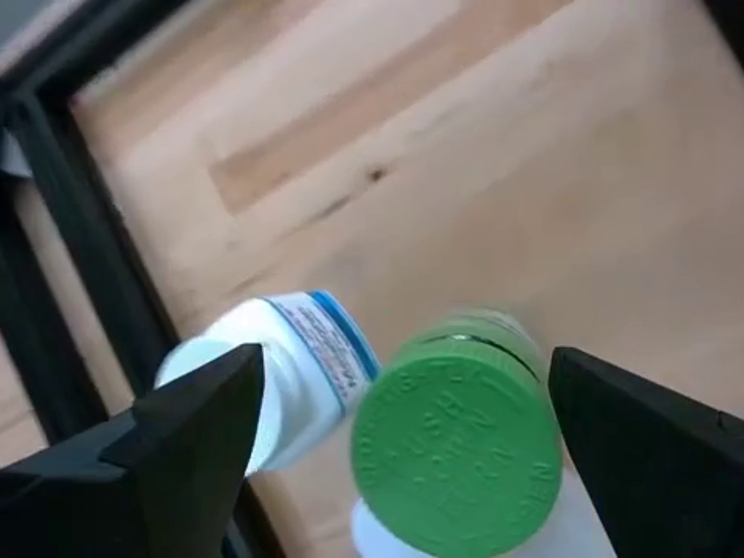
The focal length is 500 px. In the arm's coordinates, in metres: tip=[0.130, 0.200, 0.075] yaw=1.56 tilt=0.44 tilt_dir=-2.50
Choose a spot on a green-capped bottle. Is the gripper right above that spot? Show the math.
Green-capped bottle: pixel (454, 442)
Where the gripper would land: (418, 371)
Offset right in the image ≈ 0.008 m
Offset up in the image ≈ -0.013 m
Image right, in the arm's axes = (cos(yaw), sin(yaw)) = (cos(1.56), sin(1.56)) = (0.011, 1.000)
Image up, in the arm's axes = (-sin(yaw), cos(yaw)) = (-1.000, 0.011)
Move = offset right × image right + offset up × image up = 0.008 × (0.011, 1.000) + (-0.013) × (-1.000, 0.011) = (0.013, 0.008) m
Target = tip + move = (0.130, 0.200) + (0.013, 0.008) = (0.143, 0.208) m
Length of the move = √(0.013² + 0.008²) = 0.015 m
Lined up (within 0.02 m)? 0.015 < 0.02, so yes
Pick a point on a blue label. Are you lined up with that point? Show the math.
Blue label: pixel (329, 344)
Where the gripper would land: (418, 371)
Offset right in the image ≈ -0.041 m
Offset up in the image ≈ -0.001 m
Image right, in the arm's axes = (cos(yaw), sin(yaw)) = (cos(1.56), sin(1.56)) = (0.011, 1.000)
Image up, in the arm's axes = (-sin(yaw), cos(yaw)) = (-1.000, 0.011)
Move = offset right × image right + offset up × image up = -0.041 × (0.011, 1.000) + (-0.001) × (-1.000, 0.011) = (0.001, -0.041) m
Target = tip + move = (0.130, 0.200) + (0.001, -0.041) = (0.131, 0.159) m
Length of the move = √(0.001² + (-0.041)²) = 0.041 m
Lined up (within 0.02 m)? 0.041 ≥ 0.02, so no
